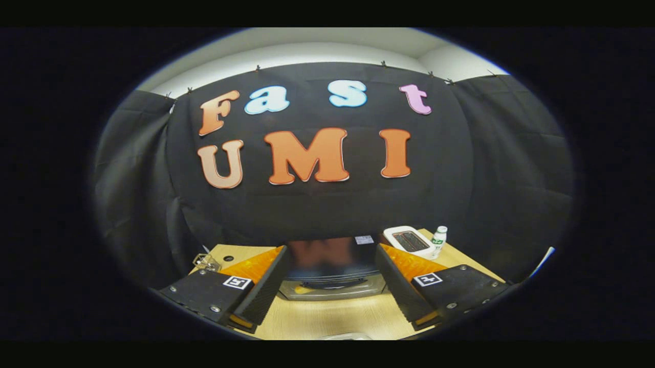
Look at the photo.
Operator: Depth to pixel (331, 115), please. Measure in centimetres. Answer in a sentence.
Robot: The estimated depth of pixel (331, 115) from the camera is 67.7 centimetres.
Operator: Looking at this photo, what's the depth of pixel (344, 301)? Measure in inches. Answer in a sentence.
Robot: The camera sees pixel (344, 301) at a depth of 17.4 inches.
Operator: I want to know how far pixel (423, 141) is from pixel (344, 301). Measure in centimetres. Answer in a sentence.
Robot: A straight line from pixel (423, 141) to pixel (344, 301) would be 88.7 centimetres long.
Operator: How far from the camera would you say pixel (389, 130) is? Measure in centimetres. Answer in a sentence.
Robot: The distance from the camera to pixel (389, 130) is 71.1 centimetres.
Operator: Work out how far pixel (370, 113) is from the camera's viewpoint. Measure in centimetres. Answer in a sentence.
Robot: Seen from the camera, pixel (370, 113) lies at a depth of 68.6 centimetres.
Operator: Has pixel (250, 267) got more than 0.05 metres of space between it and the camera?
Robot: yes
